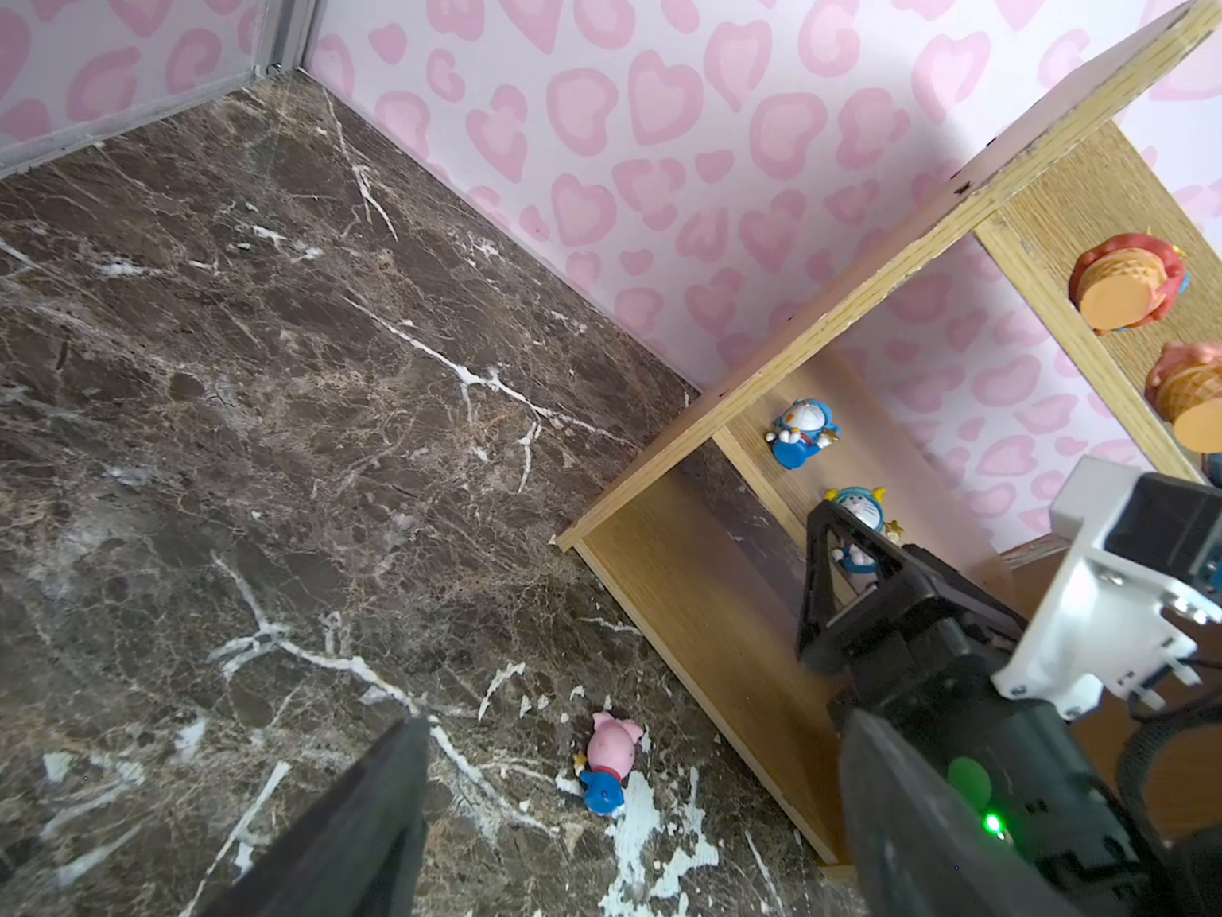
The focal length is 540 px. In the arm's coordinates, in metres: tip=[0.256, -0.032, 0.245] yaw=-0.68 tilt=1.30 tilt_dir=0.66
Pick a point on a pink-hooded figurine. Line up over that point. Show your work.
Pink-hooded figurine: pixel (611, 747)
Spot straight below the gripper: (280, 875)
Gap right in the picture ≈ 0.153 m
Gap up in the picture ≈ 0.066 m
Picture right, in the arm's axes = (cos(yaw), sin(yaw)) = (cos(-0.68), sin(-0.68)) = (0.778, -0.629)
Picture up, in the arm's axes = (-sin(yaw), cos(yaw)) = (0.629, 0.778)
Move = gap right × picture right + gap up × picture up = 0.153 × (0.778, -0.629) + 0.066 × (0.629, 0.778) = (0.161, -0.045) m
Target = tip + move = (0.256, -0.032) + (0.161, -0.045) = (0.417, -0.077) m
Distance to move = √(0.161² + (-0.045)²) = 0.167 m
Lined up to begin with (within 0.02 m)? 0.167 ≥ 0.02, so no
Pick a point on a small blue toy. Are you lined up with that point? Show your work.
Small blue toy: pixel (802, 433)
Spot straight below the gripper: (280, 875)
Gap right in the picture ≈ 0.153 m
Gap up in the picture ≈ 0.189 m
Picture right, in the arm's axes = (cos(yaw), sin(yaw)) = (cos(-0.68), sin(-0.68)) = (0.778, -0.629)
Picture up, in the arm's axes = (-sin(yaw), cos(yaw)) = (0.629, 0.778)
Move = gap right × picture right + gap up × picture up = 0.153 × (0.778, -0.629) + 0.189 × (0.629, 0.778) = (0.238, 0.051) m
Target = tip + move = (0.256, -0.032) + (0.238, 0.051) = (0.494, 0.019) m
Distance to move = √(0.238² + 0.051²) = 0.243 m
Lined up (within 0.02 m)? 0.243 ≥ 0.02, so no
